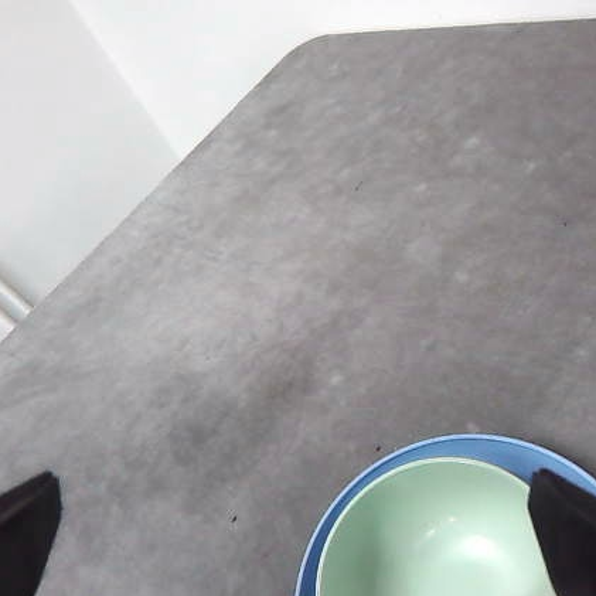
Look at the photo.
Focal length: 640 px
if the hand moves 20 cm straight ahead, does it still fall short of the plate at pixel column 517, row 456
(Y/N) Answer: Y
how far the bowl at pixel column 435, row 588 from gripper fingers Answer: 29.8 cm
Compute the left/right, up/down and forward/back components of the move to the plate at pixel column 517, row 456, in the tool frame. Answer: Right by 13.8 cm; down by 14.1 cm; forward by 24.0 cm
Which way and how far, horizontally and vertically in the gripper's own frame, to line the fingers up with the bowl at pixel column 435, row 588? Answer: Right by 8.4 cm; down by 20.6 cm
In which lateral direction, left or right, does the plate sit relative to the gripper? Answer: Right
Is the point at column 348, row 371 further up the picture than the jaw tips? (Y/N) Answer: Y
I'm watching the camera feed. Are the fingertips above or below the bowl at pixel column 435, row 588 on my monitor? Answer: Above
